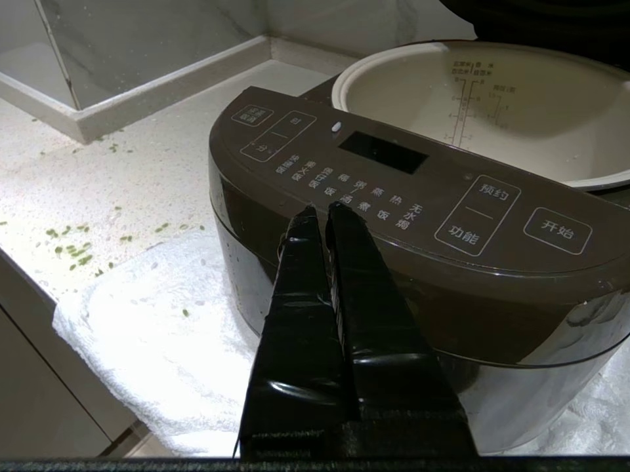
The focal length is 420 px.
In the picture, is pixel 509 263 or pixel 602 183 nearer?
pixel 509 263

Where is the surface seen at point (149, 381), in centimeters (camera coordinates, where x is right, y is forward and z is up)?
(-13.0, 32.1, -11.5)

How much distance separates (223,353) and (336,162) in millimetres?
205

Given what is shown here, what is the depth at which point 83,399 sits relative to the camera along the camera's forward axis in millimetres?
841

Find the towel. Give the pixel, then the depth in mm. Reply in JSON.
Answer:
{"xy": [163, 327], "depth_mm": 355}

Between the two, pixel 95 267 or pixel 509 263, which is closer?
pixel 509 263

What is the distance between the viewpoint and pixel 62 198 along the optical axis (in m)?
0.497

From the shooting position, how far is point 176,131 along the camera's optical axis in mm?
615

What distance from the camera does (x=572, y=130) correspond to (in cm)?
38.6

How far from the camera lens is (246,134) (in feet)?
0.748

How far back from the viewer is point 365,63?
359mm

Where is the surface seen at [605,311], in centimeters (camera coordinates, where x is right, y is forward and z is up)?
(10.7, 16.0, -2.8)

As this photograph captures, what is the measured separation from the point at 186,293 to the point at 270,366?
32.5 cm

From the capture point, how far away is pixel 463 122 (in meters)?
0.431

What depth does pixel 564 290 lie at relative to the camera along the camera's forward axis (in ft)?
0.507

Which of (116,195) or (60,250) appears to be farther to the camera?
(116,195)

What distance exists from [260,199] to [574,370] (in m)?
0.154

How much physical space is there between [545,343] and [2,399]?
0.853m
